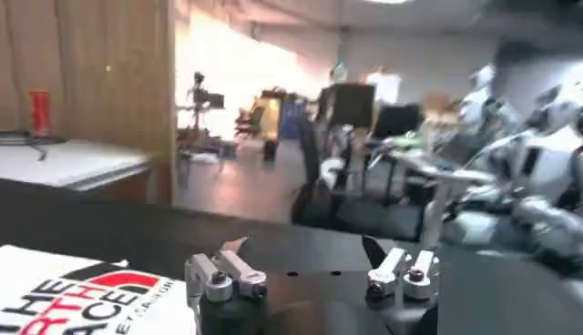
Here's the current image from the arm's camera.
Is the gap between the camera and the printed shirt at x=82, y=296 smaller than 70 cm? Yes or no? Yes
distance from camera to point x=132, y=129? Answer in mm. 1455 mm.
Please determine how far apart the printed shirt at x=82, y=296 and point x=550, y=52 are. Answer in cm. Roughly 843.1 cm in a straight line.
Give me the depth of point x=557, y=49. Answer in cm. 606.9 cm from the camera.
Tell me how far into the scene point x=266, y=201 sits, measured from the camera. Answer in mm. Point x=266, y=201 sits about 3417 mm away.
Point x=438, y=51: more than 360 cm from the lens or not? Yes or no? Yes
